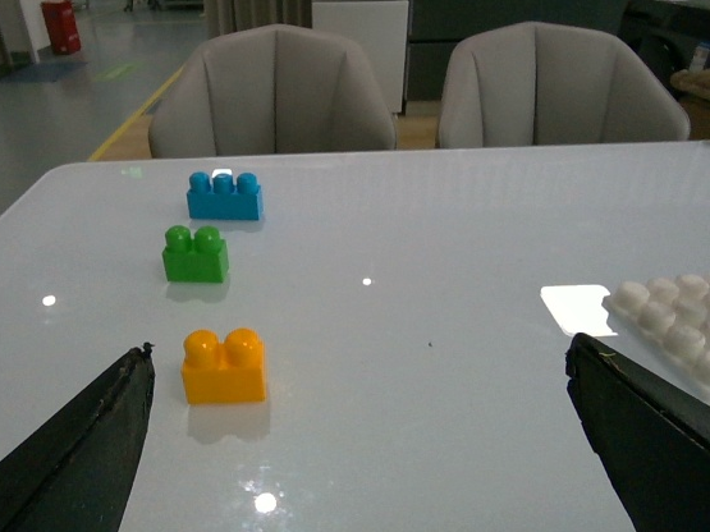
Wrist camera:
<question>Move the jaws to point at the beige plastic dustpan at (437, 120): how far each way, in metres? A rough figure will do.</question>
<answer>No beige plastic dustpan in this image</answer>
